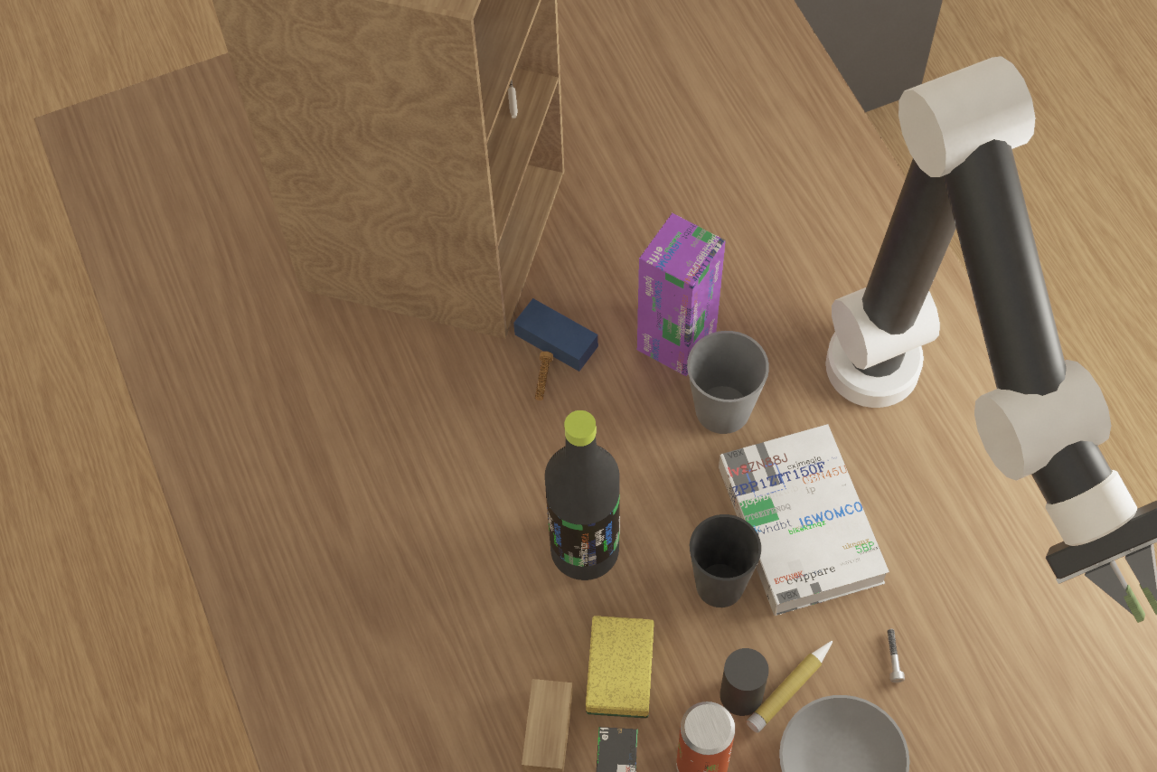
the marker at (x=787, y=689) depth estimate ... 6.0 ft
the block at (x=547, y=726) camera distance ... 5.9 ft
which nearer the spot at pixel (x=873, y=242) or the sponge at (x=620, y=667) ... The sponge at (x=620, y=667)
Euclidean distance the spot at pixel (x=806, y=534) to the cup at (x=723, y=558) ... 0.3 ft
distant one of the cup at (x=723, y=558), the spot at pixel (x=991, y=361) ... The cup at (x=723, y=558)
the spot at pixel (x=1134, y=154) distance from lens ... 9.8 ft
